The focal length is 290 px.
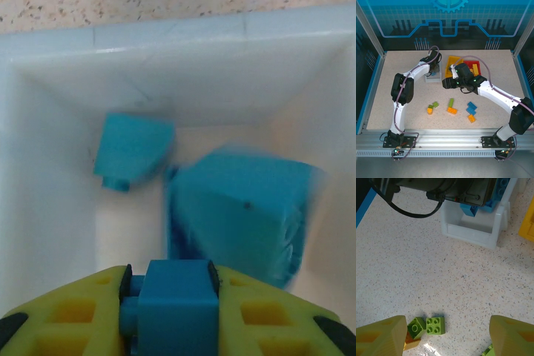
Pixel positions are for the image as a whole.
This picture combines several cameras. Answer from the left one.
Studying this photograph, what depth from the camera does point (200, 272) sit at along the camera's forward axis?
7.8 centimetres

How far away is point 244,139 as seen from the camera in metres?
0.16

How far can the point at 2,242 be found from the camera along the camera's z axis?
8.7 centimetres

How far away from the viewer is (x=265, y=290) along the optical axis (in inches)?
2.90

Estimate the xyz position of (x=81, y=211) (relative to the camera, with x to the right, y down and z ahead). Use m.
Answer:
(-0.047, 0.016, 0.139)

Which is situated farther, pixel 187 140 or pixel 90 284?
pixel 187 140

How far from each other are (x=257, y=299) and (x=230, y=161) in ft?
0.18

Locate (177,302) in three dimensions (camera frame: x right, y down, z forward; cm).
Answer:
(0.0, 2.8, 6.5)

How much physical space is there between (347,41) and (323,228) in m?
0.06

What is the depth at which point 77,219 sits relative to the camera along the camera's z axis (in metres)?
0.14

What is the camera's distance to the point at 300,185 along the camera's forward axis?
0.325 ft

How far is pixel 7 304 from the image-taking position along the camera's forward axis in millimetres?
89

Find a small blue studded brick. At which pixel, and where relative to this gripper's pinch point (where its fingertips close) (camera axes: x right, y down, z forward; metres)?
[174, 305], offset (0.002, -0.006, -0.028)

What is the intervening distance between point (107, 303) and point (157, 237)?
8.7 centimetres

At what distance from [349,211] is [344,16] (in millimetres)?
55

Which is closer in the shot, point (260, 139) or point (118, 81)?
point (118, 81)

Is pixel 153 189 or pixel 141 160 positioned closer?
pixel 141 160

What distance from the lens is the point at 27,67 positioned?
9.0cm
